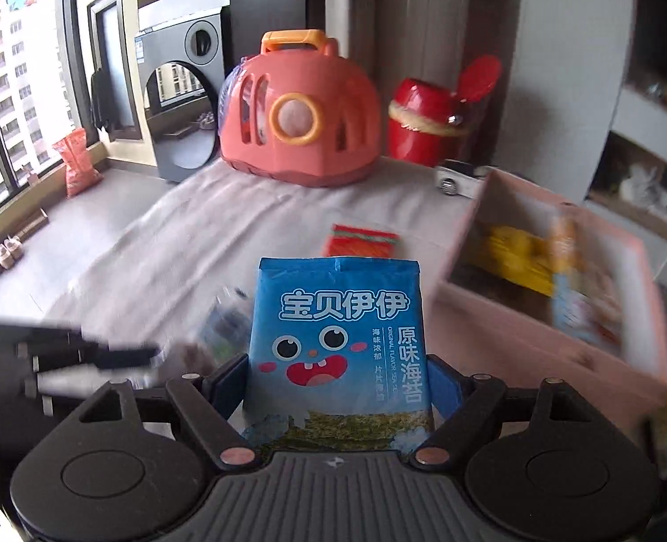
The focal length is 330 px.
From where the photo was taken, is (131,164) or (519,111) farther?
(131,164)

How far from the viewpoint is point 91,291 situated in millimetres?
260

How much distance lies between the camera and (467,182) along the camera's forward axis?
37.0 cm

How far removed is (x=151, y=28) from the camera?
99.4 centimetres

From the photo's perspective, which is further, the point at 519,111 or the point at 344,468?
the point at 519,111

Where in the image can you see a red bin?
(425, 123)

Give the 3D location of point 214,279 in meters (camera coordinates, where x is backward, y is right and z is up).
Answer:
(-0.276, -0.104, -0.007)

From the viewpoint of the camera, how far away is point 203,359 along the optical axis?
20.8cm

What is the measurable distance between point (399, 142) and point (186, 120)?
3.372 feet

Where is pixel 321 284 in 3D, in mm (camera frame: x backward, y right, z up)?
(-124, -4, -5)

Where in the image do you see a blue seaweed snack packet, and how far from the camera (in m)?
[338, 336], 0.112 m

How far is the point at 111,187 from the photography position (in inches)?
61.20

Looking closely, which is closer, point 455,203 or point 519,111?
point 455,203

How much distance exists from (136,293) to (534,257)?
0.341 m

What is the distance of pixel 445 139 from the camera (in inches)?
33.91

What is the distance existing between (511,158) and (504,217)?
1.115 metres

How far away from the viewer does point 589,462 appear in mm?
42

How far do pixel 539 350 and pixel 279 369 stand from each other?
15.7 centimetres

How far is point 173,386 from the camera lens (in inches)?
3.13
